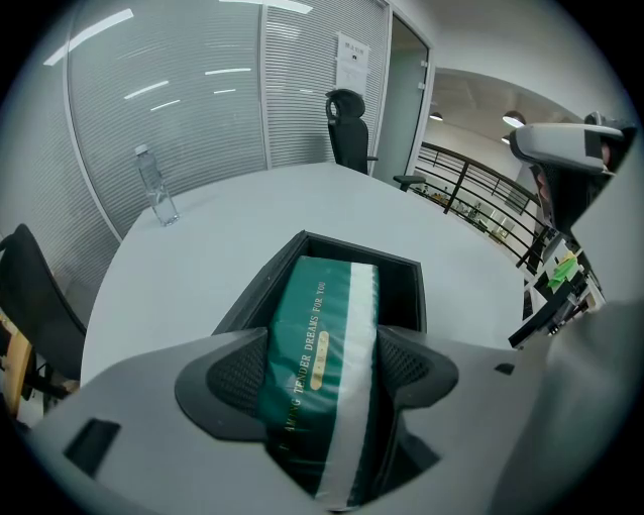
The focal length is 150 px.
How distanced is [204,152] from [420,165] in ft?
9.09

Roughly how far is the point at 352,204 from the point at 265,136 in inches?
31.50

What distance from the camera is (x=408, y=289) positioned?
0.414ft

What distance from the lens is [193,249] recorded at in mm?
256

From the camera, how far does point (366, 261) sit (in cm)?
14.6

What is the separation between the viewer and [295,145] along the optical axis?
35.28 inches

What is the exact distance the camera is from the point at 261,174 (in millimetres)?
612

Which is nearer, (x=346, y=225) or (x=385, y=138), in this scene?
(x=346, y=225)

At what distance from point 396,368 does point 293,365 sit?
0.180 feet

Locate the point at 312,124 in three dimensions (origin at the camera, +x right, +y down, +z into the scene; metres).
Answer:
(-0.064, -0.927, 0.854)

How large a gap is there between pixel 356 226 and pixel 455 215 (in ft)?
8.50

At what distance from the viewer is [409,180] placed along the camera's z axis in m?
0.79

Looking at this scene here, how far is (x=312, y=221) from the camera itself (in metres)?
0.34

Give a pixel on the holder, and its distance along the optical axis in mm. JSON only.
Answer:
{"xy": [403, 290], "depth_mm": 136}

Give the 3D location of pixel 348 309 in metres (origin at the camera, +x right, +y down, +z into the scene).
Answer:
(0.017, 0.034, 0.094)

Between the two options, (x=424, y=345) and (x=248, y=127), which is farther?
(x=248, y=127)

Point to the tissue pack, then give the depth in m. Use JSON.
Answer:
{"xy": [320, 312], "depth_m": 0.094}

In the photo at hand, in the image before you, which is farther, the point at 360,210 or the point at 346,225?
the point at 360,210

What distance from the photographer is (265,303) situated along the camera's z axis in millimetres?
104
